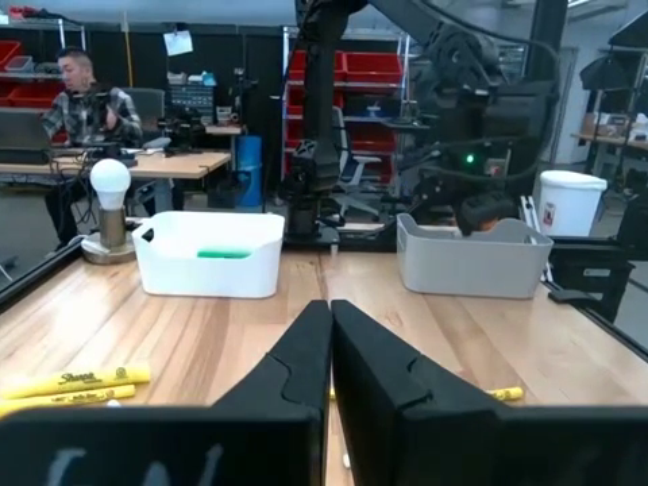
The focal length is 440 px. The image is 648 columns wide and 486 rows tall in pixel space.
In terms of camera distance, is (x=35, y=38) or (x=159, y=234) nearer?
(x=159, y=234)

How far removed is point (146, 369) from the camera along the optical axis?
40.4cm

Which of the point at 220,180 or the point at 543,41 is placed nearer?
the point at 543,41

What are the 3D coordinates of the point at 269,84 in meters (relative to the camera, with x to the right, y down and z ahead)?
(-0.511, -1.464, 4.022)

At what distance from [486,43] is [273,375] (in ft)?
1.857

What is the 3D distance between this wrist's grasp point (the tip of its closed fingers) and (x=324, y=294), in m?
0.494

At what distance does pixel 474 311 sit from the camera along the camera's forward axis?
58.3cm

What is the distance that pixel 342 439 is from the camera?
345 millimetres

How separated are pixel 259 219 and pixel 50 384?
0.378 m

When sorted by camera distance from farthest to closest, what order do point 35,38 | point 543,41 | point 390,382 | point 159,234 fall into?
point 35,38, point 543,41, point 159,234, point 390,382

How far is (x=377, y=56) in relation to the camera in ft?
13.297

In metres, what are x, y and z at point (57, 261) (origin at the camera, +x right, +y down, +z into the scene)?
(-0.402, 0.027, 0.628)

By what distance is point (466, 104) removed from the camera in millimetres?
542

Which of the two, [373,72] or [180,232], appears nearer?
[180,232]

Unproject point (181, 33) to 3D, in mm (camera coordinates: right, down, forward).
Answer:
(-1277, -1878, 3828)

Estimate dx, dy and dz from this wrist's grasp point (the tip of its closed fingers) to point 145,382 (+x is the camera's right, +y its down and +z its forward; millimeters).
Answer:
(-169, 110, 284)

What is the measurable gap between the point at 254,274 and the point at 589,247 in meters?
0.605

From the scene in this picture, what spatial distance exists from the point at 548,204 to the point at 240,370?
3.341m

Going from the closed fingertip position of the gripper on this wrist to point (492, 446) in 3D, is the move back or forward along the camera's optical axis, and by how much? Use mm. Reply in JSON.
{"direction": "back", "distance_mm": 72}

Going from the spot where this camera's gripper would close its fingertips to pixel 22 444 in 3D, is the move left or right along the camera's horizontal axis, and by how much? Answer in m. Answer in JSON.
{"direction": "left", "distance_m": 0.026}

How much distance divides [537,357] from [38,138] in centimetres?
219.8

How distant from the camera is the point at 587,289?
812 millimetres

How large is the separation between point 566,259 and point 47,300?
0.827 meters

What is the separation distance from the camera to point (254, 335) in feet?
1.606

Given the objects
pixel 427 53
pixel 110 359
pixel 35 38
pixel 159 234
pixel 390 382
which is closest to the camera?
pixel 390 382

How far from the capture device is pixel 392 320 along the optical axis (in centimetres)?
54.3

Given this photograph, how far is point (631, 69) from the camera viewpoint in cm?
407.8
